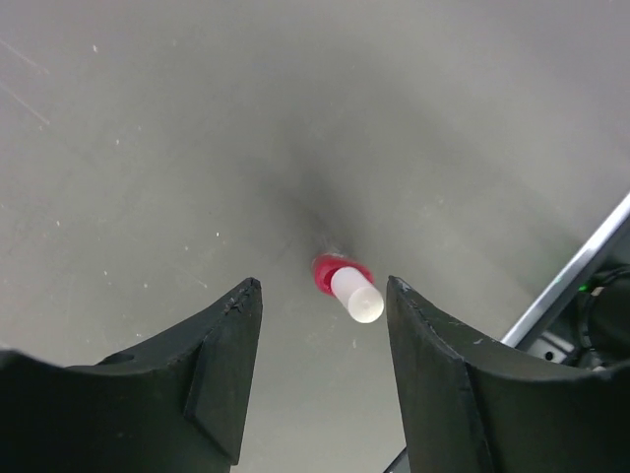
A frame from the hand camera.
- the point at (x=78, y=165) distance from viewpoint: 9 in
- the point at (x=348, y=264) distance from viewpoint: 8 in
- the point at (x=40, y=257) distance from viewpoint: 9 in
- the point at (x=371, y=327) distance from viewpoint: 10 in
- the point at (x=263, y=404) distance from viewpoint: 9 in
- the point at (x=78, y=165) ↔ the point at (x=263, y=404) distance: 7 in
